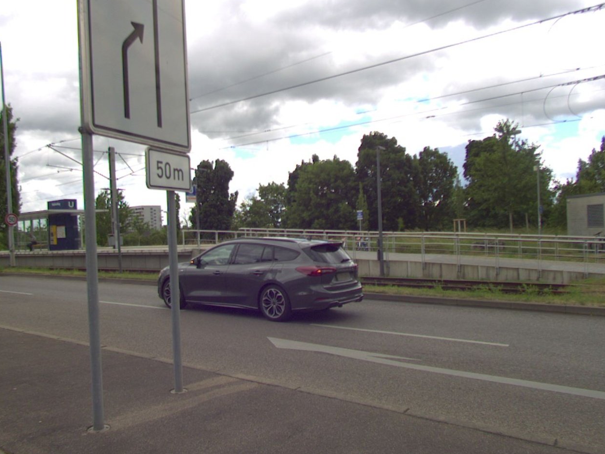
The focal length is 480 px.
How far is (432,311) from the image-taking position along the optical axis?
9446 millimetres

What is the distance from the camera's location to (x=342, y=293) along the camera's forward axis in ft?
25.4

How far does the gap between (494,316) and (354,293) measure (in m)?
2.86

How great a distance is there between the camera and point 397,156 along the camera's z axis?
4505 centimetres

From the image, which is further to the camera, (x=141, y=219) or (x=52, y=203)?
(x=141, y=219)

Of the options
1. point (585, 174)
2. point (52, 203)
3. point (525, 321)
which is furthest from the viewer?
point (585, 174)

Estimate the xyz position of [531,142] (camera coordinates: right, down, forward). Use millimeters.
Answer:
(13886, -4960, 30988)

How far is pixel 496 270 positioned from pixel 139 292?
11.3 meters

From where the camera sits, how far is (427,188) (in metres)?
46.9

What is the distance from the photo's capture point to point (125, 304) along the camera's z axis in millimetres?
10918

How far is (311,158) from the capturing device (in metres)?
51.4

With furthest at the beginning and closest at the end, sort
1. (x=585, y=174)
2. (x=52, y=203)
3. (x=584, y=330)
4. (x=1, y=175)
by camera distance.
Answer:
1. (x=585, y=174)
2. (x=52, y=203)
3. (x=1, y=175)
4. (x=584, y=330)

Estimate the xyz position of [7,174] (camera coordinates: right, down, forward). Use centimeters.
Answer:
(-1457, -254, 2274)

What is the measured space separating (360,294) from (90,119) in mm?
5417

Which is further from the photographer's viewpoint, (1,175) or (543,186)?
(543,186)

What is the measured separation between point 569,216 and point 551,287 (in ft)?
68.2

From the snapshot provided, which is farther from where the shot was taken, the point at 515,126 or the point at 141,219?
the point at 141,219

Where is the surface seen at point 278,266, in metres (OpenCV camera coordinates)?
(-0.42, 0.68, 8.41)

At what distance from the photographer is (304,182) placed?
46.2m

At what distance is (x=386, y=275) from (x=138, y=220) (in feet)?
148

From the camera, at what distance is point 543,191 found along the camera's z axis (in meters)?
30.7

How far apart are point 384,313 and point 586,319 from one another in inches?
127

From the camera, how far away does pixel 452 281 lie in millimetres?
15699
